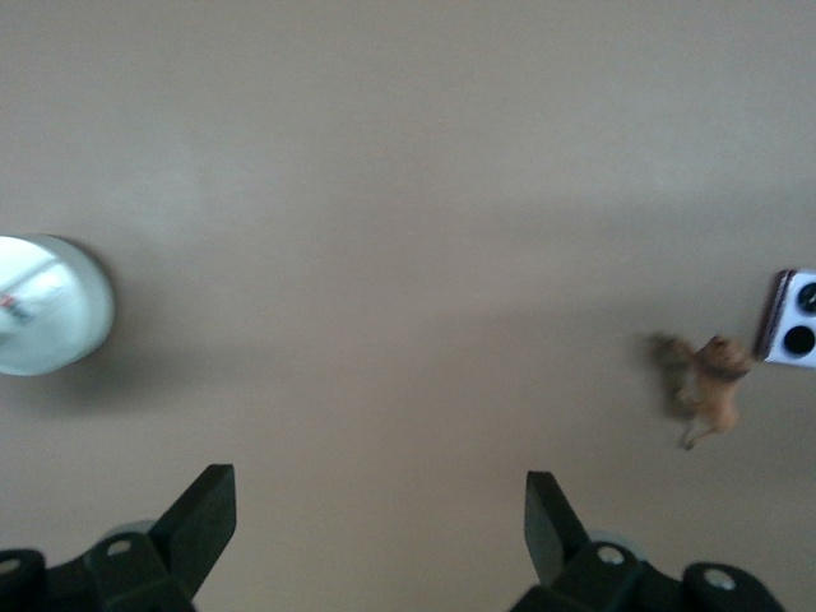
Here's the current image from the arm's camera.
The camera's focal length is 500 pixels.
the phone at pixel (793, 319) side relative to gripper (left/right) - Right
end effector lateral offset to the lion statue at pixel (708, 383) - Right by 10.3 inches
the phone at pixel (793, 319) approach-axis distance ahead of gripper - 10.8 inches
up/down move to align with the phone at pixel (793, 319) (tool frame) - Up by 1.2 inches
